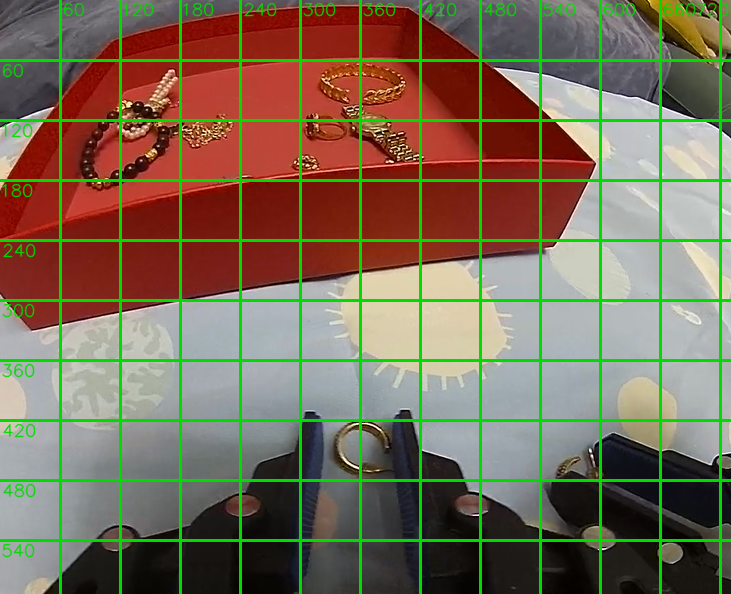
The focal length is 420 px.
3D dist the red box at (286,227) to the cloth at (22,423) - 12.4 cm
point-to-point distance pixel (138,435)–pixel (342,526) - 7.2 cm
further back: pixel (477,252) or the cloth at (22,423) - Pixel (477,252)
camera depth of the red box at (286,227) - 13.7 cm
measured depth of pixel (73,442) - 11.1 cm
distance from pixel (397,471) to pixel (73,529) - 10.5 cm
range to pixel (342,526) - 10.7 cm
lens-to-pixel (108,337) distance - 13.6 cm
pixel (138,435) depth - 11.6 cm
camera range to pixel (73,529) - 9.2 cm
